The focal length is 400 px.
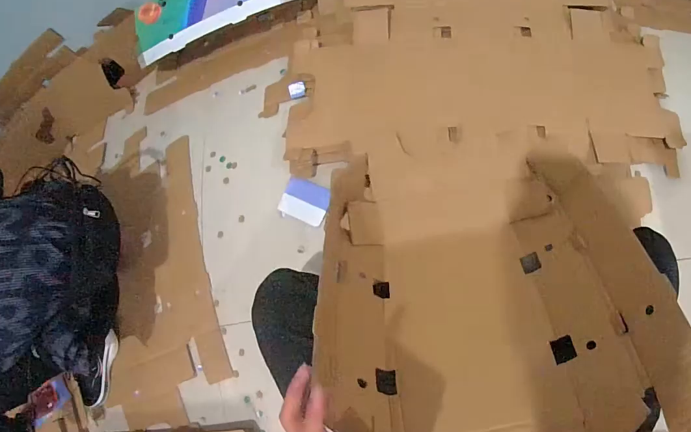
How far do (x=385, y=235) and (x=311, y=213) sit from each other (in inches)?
7.37

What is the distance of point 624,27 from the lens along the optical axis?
71.7 centimetres

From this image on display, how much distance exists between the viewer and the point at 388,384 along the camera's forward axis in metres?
0.506

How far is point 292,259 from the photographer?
84.6cm

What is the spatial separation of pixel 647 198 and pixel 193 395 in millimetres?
1114

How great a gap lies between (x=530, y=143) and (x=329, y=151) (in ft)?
1.315

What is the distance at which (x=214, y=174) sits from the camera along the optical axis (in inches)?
37.41

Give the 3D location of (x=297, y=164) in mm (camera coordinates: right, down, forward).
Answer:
(-105, -111, 854)

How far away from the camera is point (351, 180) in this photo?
71.2cm

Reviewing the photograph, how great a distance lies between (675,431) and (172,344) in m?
1.009

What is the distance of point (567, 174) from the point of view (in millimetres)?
682

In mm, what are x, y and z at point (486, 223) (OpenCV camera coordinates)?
(255, 10, 700)

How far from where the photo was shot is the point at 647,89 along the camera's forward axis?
2.210 feet

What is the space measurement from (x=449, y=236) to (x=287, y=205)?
357 mm

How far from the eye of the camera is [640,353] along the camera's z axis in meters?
0.373

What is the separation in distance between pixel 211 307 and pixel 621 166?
0.936 m

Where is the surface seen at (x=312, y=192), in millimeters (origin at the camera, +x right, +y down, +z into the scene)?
(-71, -51, 857)

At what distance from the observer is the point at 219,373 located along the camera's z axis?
834mm
